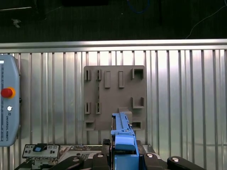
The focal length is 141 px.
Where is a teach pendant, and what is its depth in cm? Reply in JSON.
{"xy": [7, 102], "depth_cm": 44.0}
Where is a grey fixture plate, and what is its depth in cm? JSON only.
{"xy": [113, 96], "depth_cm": 46.9}
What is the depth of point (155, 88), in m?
0.480
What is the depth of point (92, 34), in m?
1.300
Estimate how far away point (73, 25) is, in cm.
130.6
